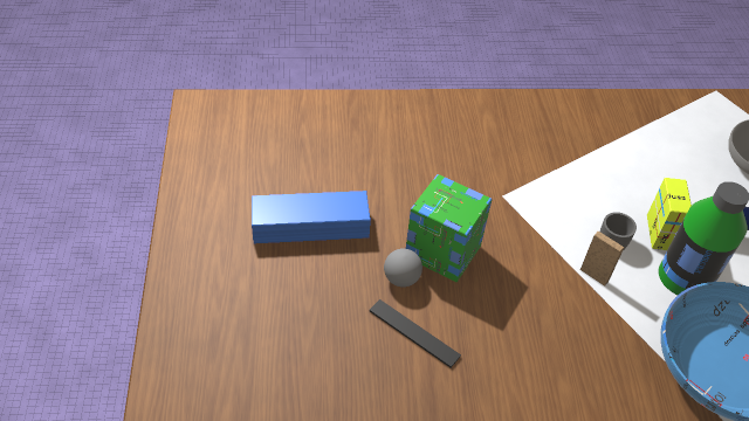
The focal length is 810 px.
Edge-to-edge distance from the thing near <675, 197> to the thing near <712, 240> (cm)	0.6 cm
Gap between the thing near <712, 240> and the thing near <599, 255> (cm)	5.8 cm
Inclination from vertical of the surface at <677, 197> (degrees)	90°
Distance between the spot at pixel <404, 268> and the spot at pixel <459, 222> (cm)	7.3 cm
